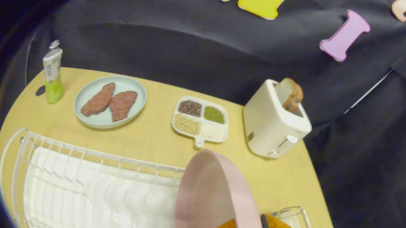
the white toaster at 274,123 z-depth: 406 millimetres
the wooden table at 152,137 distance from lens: 443 millimetres
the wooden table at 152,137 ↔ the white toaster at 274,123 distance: 314 millimetres
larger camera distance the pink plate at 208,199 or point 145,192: point 145,192
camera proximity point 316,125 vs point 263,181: point 263,181
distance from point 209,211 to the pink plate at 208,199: 18 millimetres
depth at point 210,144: 488 millimetres
